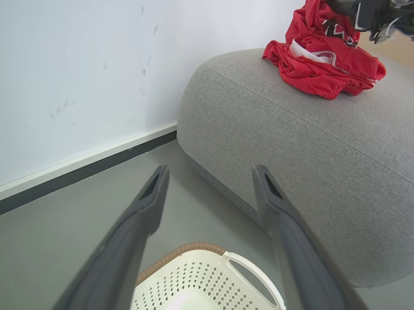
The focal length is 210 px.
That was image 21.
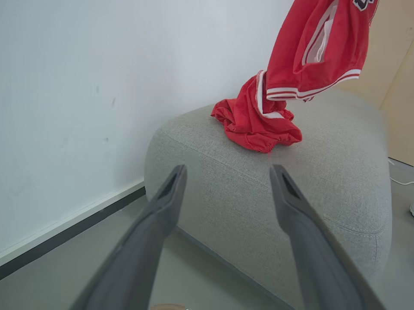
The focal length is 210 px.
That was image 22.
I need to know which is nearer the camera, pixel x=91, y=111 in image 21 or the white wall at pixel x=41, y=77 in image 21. the white wall at pixel x=41, y=77 in image 21
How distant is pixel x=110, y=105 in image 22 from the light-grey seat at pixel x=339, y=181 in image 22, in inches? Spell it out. twenty-one inches
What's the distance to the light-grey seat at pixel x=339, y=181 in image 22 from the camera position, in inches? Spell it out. fourteen inches
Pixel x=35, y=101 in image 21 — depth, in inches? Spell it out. fourteen inches
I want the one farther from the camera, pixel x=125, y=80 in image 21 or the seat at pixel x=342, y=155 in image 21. pixel x=125, y=80 in image 21
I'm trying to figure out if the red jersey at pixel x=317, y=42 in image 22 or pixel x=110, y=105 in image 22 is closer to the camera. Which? the red jersey at pixel x=317, y=42 in image 22
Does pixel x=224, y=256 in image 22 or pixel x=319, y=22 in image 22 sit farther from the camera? pixel x=224, y=256 in image 22
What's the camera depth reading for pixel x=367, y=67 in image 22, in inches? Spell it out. forty-six inches
